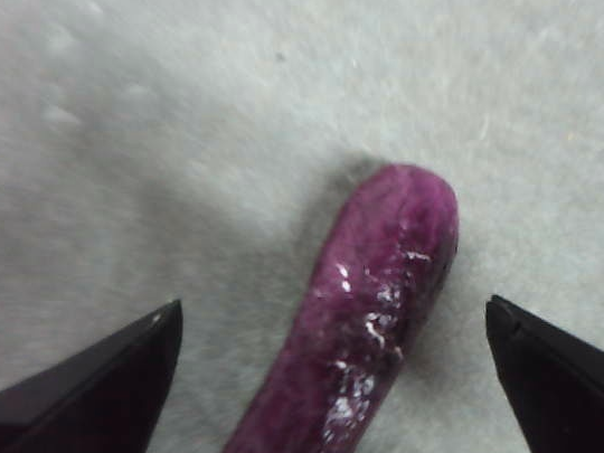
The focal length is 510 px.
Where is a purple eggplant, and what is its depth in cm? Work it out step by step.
Position in the image: (387, 255)
Endpoints: (298, 314), (401, 365)
Span in the image = sqrt((401 - 298)^2 + (365 - 314)^2) = 115 px
True span ≈ 3.3 cm
Distance = focal length * true span / span in the image = 510 * 3.3 / 115 = 14.6 cm
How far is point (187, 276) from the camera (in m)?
0.19
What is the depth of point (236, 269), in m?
0.19
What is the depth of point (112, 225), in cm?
19.4
